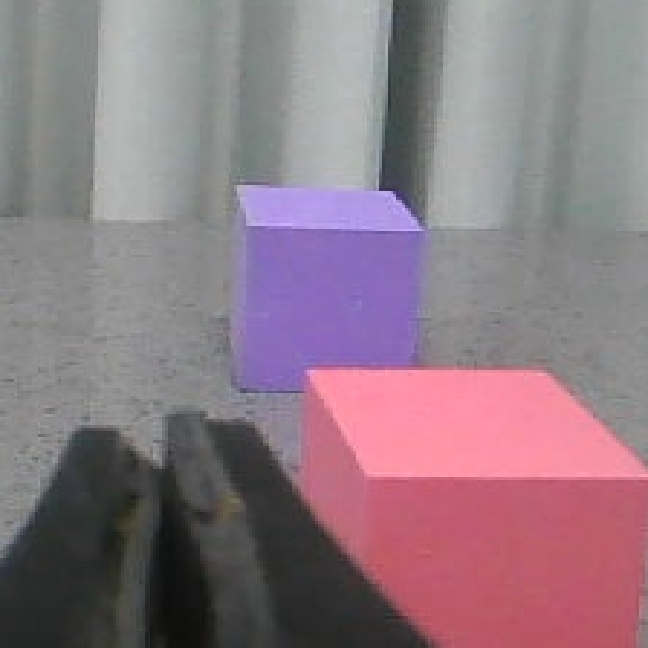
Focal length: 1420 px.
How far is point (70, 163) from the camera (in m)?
0.74
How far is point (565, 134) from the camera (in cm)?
76.4
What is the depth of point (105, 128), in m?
0.72
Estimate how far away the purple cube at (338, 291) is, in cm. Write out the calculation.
Physical size ≈ 6.4 cm
Endpoints: (236, 287), (421, 295)
Size in pixels = √((421 - 236)² + (295 - 287)²) = 185 px
Distance = focal length × physical size / size in pixels = 1420 × 6.4 / 185 = 49.1 cm
